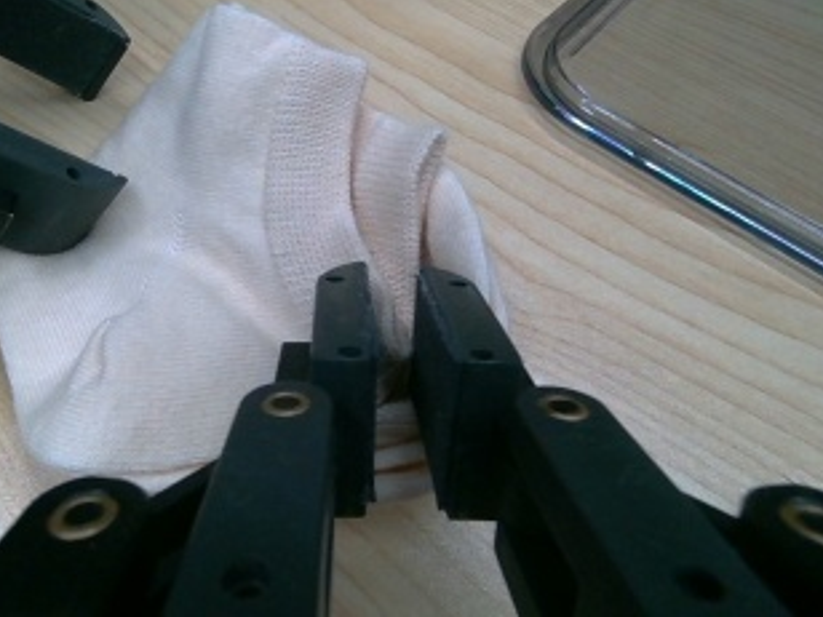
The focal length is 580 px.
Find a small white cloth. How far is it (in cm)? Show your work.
Position in the image: (287, 182)
Edge pixels: (1, 343), (422, 128)
Apparent span = sqrt((422 - 1)^2 + (343 - 128)^2) = 473 px
Physical span: about 8.6 cm
Depth = focal length * physical span / apparent span = 580 * 8.6 / 473 = 10.5 cm
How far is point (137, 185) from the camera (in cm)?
11.3
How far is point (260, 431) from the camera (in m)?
0.063
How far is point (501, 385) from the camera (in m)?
0.073
